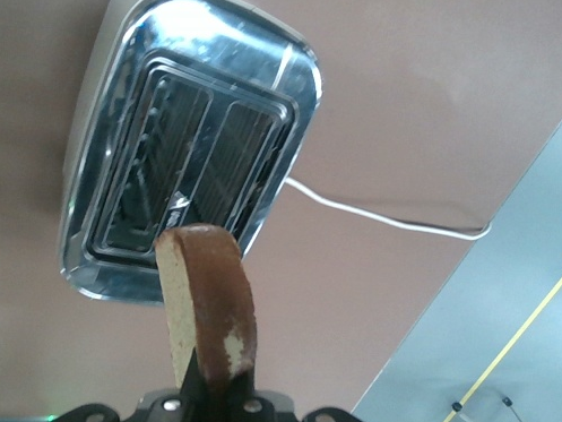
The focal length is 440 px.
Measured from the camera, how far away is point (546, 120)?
2.301 ft

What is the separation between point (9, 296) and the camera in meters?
0.51

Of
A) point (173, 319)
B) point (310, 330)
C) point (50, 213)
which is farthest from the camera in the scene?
point (310, 330)

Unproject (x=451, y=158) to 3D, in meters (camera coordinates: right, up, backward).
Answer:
(0.255, 0.078, -0.669)

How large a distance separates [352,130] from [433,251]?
0.30 metres

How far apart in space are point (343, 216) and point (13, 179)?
1.403 ft

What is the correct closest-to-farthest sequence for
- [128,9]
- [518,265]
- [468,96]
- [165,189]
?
1. [128,9]
2. [165,189]
3. [468,96]
4. [518,265]

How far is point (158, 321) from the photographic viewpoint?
618 mm

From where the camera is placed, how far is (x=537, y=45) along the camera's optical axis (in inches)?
24.50

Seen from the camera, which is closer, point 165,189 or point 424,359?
point 165,189

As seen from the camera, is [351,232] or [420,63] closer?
[420,63]

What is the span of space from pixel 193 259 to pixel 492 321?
2.86 metres

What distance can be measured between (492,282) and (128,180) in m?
2.48

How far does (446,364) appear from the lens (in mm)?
2675

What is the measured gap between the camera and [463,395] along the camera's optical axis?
2945mm

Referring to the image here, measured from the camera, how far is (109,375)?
2.080 ft

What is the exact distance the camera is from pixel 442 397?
112.67 inches

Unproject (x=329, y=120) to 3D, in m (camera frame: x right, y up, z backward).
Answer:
(0.061, 0.114, -0.560)

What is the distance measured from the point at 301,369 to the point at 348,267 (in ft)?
0.75

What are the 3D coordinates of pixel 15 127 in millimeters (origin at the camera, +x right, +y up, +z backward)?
(-269, 85, -425)

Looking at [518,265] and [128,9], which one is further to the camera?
[518,265]

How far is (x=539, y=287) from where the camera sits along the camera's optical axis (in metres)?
2.62

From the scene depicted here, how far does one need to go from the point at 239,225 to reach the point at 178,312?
22.5 cm
